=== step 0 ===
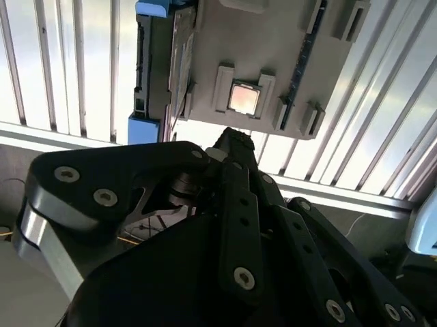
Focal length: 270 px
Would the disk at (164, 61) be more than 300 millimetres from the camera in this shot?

no

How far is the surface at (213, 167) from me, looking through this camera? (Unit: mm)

118 millimetres

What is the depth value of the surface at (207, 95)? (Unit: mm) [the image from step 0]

321 millimetres

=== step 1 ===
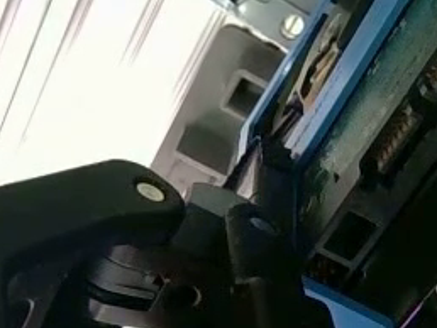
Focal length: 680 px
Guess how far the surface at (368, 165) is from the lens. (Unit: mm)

121 millimetres

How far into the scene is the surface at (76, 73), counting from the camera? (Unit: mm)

484 millimetres

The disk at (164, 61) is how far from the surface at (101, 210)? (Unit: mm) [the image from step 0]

119 millimetres

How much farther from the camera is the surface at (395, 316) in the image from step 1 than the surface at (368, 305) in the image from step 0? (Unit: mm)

43 millimetres

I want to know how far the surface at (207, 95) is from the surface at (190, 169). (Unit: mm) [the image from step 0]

230 millimetres

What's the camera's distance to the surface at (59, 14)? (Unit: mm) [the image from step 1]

468 millimetres

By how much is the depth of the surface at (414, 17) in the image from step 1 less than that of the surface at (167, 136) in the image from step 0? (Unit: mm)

69 millimetres

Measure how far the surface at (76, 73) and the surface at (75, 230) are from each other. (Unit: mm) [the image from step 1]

402 millimetres

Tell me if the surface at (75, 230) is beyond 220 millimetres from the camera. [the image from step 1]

no

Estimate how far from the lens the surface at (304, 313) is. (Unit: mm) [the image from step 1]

92 millimetres

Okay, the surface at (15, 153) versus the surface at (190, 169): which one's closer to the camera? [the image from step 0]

the surface at (190, 169)

